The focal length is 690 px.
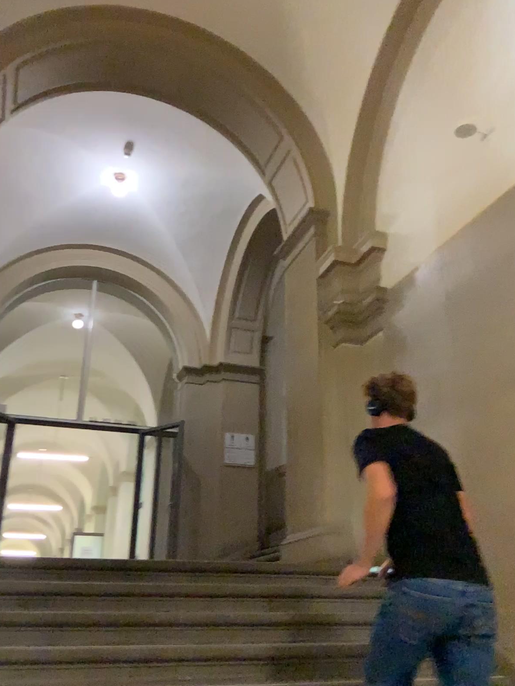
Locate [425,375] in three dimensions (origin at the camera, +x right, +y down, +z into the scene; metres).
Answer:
(1.14, 0.22, 4.68)

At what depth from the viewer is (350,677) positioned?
3295mm

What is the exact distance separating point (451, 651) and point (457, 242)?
2.90m

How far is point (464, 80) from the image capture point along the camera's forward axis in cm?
467

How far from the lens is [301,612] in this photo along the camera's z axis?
3.94 m

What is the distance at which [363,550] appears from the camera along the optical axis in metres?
2.27

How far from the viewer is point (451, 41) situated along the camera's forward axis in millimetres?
4893

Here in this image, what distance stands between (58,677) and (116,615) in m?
0.62

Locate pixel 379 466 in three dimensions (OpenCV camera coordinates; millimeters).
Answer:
(420, 426, 2366)

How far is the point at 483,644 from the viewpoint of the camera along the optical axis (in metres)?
2.23

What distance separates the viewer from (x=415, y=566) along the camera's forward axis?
2295 mm

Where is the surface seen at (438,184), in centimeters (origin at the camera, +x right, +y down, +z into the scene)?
(127, -111, 482)

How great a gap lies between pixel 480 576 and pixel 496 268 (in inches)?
88.3

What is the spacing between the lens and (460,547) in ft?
7.69

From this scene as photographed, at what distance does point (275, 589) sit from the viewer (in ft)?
13.8
